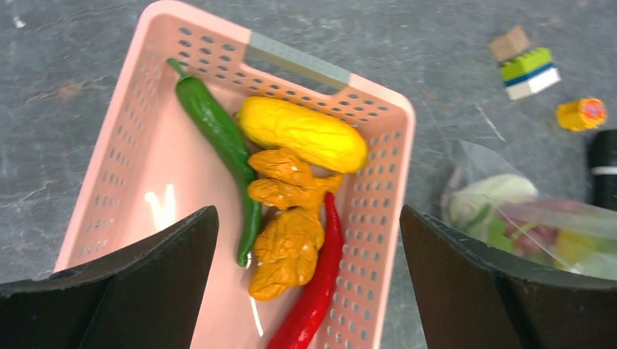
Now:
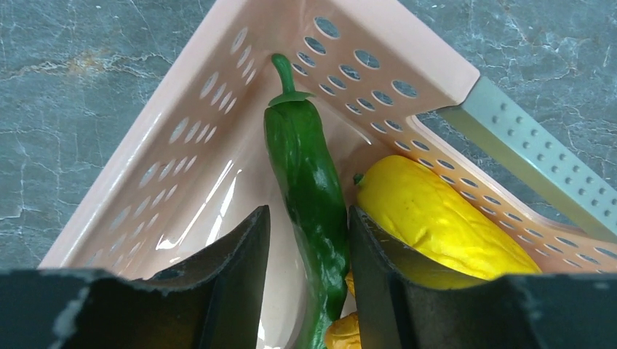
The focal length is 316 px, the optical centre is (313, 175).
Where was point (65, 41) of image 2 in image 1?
[50, 79]
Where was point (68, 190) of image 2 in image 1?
[73, 164]
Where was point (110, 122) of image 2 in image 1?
[90, 118]
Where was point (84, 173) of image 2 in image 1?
[81, 152]
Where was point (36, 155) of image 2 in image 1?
[48, 148]
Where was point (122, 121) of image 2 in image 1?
[97, 116]
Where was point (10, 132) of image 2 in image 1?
[28, 138]
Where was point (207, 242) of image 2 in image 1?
[169, 173]
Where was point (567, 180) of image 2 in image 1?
[316, 64]
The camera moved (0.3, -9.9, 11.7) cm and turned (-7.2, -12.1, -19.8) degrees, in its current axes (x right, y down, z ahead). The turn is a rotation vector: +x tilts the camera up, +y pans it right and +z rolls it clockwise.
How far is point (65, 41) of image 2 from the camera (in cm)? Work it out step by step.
In image 1: (50, 79)
Lens distortion: small
Corrected for the turn = (50, 79) rotated by (7.2, 12.1, 19.8) degrees = (183, -19)
Parallax in x = 183 - 65 = 118 px
Pixels from centre = 183 - 313 = -130 px
Depth = (focal length * move right - pixels from centre * move ahead) / parallax = (316 * 0.3 - (-130) * 11.7) / 118 = (94.8 - (-1521)) / 118 = 1615.8 / 118 = 13.7 cm
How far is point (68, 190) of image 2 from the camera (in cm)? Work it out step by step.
In image 1: (73, 164)
Lens distortion: small
Corrected for the turn = (73, 164) rotated by (7.2, 12.1, 19.8) degrees = (181, 65)
Parallax in y = 65 - 190 = -125 px
Pixels from centre = 65 - 175 = -110 px
Depth = (focal length * move down - pixels from centre * move ahead) / parallax = (316 * (-9.9) - (-110) * 11.7) / (-125) = (-3128.4 - (-1287)) / (-125) = -1841.4 / (-125) = 14.7 cm
